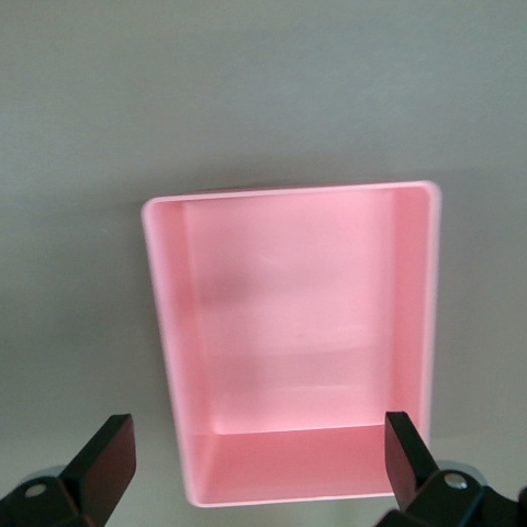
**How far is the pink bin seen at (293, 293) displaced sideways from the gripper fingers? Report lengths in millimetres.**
20 right

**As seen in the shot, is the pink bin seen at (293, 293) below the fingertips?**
no

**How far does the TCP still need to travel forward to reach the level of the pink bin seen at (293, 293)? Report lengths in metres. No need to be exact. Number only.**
0.31

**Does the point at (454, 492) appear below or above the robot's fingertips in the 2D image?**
below

